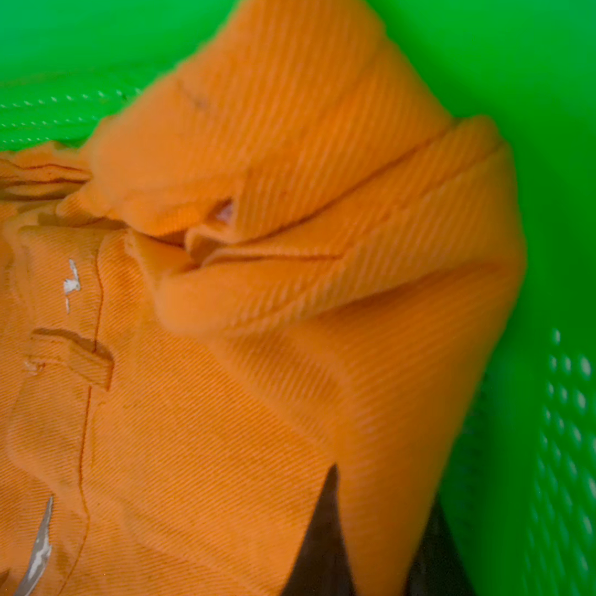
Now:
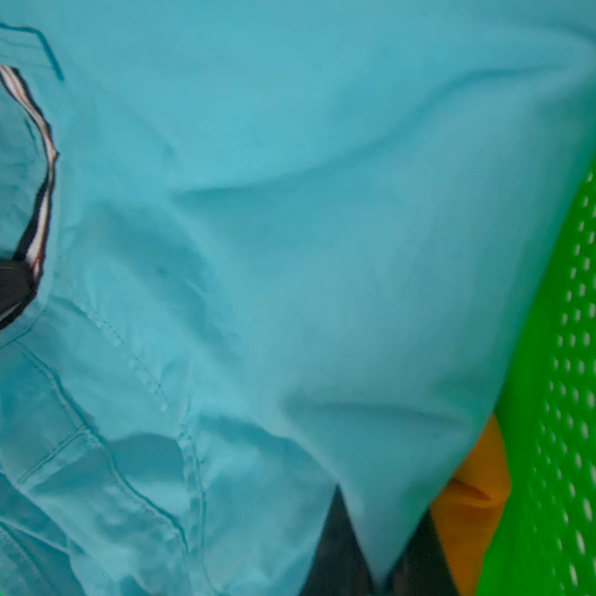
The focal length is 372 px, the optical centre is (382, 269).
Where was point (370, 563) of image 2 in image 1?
moved
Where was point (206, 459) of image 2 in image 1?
out of view
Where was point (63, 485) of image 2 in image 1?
out of view
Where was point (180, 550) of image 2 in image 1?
out of view
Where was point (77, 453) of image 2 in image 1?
out of view
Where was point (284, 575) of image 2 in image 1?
out of view
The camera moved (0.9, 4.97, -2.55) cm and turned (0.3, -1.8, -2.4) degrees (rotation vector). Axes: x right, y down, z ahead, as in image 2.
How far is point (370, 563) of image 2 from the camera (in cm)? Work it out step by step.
Same point in image 1: it moved, so can't triangulate
Depth ≈ 6.7 cm
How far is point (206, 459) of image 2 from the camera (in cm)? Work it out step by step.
Same point in image 1: out of view, so can't triangulate
Depth ≈ 13.0 cm
